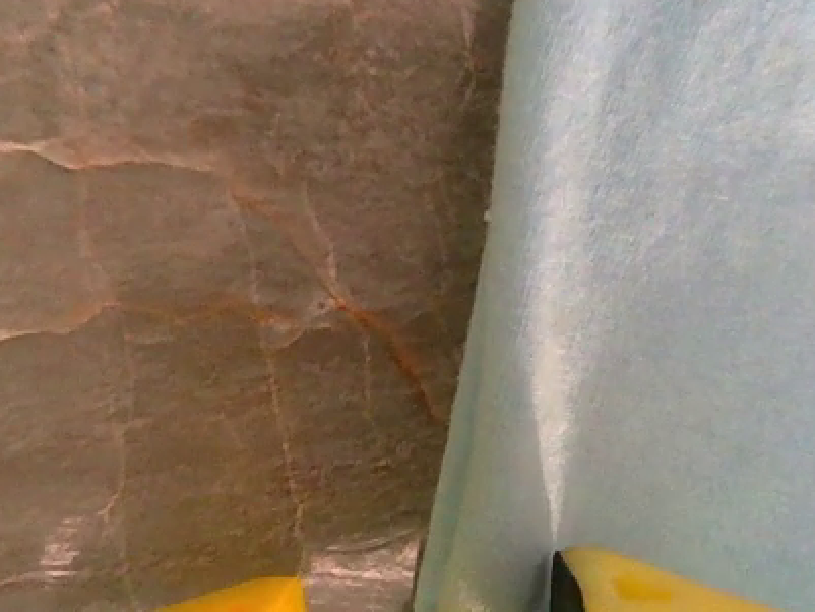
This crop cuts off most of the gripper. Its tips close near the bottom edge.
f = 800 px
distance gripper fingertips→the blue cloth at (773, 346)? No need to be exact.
Around 0.05 m, I'd say.
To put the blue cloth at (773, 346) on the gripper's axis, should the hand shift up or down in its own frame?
The gripper should go up.
